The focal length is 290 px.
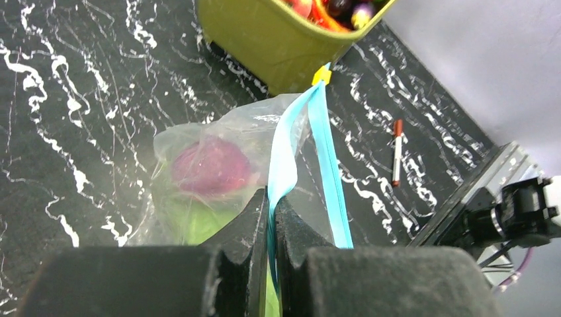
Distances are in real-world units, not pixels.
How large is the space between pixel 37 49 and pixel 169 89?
0.602ft

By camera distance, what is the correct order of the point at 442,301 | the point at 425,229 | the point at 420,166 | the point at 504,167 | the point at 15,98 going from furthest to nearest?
the point at 504,167 → the point at 420,166 → the point at 425,229 → the point at 15,98 → the point at 442,301

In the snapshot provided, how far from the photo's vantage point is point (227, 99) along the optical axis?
463mm

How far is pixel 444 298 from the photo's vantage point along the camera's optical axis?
0.097 feet

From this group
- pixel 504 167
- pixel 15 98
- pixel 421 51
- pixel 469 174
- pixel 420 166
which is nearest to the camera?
pixel 15 98

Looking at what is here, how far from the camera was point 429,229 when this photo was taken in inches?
19.13

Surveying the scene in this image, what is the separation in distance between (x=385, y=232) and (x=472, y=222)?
16.7 cm

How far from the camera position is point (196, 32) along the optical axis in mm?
497

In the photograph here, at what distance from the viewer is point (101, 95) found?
399 millimetres

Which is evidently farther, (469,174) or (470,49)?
(470,49)

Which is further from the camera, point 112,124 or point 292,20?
point 112,124

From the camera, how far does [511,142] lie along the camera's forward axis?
2.147ft

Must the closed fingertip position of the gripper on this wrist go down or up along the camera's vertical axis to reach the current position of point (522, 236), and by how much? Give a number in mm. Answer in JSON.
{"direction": "down", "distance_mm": 90}

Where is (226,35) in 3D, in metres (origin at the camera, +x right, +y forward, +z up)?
(-0.076, 0.443, 0.196)

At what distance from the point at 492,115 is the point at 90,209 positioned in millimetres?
803

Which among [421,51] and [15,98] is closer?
[15,98]

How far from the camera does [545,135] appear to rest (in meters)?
0.603

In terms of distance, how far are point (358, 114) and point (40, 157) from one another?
1.620 feet

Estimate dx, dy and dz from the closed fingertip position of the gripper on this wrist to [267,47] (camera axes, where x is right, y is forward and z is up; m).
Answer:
(-0.009, 0.257, 0.180)

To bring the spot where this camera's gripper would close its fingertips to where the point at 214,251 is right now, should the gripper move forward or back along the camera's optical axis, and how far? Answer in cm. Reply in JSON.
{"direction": "back", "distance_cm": 11.1}

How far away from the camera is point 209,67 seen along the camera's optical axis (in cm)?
47.6

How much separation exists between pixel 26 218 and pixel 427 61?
798 millimetres

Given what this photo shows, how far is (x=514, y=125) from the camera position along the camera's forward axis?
63.5cm

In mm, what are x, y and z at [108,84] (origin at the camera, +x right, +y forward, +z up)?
(-241, 408, 110)

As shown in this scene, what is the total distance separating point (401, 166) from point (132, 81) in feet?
1.549

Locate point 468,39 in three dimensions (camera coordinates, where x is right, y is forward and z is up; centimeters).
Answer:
(42.3, 62.0, 26.7)

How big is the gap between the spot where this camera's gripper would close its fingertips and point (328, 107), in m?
0.407
